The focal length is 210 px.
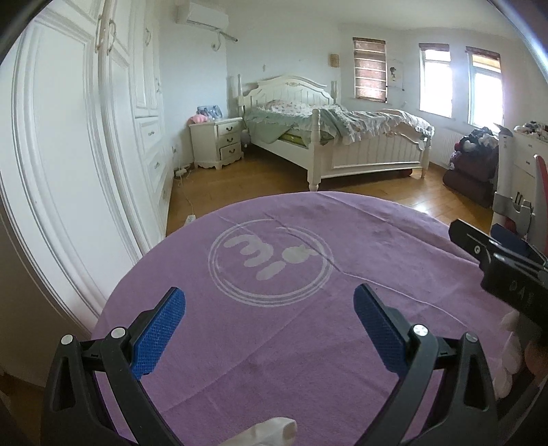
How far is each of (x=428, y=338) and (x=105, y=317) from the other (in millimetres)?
272

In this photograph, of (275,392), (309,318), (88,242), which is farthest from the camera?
(88,242)

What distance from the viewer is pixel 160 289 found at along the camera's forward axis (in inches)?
8.22

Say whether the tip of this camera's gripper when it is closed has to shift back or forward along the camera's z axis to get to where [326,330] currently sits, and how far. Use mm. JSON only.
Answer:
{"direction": "forward", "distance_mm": 40}

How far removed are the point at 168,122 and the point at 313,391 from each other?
2.650 metres

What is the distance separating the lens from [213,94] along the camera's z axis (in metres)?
2.473

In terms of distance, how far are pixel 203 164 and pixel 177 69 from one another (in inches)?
52.54

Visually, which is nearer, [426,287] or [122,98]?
[426,287]

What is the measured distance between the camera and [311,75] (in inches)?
118.58

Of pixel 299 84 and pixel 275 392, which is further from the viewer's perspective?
pixel 299 84

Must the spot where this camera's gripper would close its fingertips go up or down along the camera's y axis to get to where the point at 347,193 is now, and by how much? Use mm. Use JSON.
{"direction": "up", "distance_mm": 104}

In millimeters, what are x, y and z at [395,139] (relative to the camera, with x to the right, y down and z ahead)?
(1294, -922, 1740)

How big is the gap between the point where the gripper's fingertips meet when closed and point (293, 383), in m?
0.085

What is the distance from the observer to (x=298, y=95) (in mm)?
3068

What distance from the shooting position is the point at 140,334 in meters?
0.066

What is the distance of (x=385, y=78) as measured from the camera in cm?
285.8

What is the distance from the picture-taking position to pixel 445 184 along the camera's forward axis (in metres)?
2.053

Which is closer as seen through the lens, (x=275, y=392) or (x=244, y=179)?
(x=275, y=392)

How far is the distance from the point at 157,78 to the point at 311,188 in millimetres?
1701

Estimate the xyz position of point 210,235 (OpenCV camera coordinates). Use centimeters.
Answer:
(-8.4, 0.9, 29.3)

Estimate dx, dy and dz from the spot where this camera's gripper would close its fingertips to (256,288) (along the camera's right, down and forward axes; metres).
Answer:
(-0.014, 0.027, 0.086)

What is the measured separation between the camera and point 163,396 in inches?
4.41

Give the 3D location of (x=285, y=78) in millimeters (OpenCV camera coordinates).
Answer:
(266, -2503, 2857)

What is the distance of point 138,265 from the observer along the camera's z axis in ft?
0.792

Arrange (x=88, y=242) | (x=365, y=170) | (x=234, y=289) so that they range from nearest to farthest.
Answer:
(x=234, y=289) < (x=88, y=242) < (x=365, y=170)

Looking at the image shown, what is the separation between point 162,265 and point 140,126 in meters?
0.959

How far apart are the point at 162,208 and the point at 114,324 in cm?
118.7
